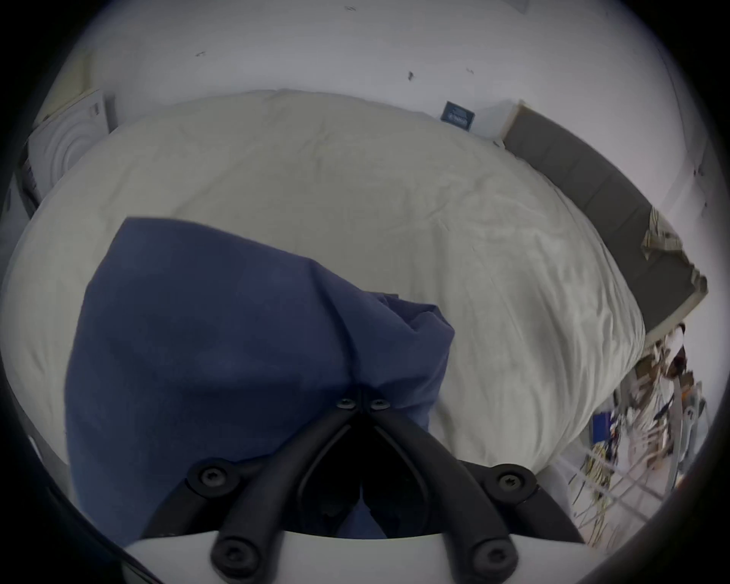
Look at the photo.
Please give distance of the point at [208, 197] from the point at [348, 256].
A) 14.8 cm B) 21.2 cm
A)

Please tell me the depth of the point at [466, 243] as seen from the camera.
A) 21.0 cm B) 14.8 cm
A)

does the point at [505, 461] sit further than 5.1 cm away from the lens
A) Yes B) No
A)

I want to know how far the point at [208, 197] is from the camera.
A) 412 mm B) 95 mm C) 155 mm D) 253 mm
C)

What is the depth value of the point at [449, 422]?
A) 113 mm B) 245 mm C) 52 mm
A)

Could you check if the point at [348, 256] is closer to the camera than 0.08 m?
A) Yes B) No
B)

